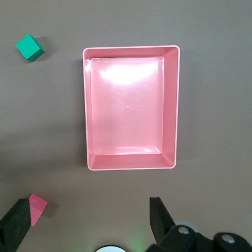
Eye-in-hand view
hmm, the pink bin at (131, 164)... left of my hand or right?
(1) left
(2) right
2

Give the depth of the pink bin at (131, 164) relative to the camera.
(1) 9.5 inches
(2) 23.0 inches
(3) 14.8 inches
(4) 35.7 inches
2

